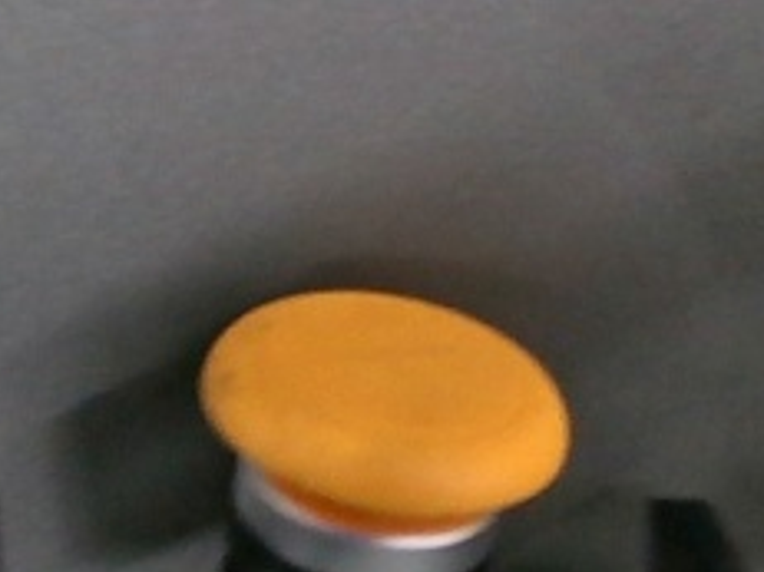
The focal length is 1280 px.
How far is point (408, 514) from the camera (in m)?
0.130
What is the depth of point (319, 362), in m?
0.139
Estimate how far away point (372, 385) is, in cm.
13.6
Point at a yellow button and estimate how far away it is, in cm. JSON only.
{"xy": [388, 414], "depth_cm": 13.3}
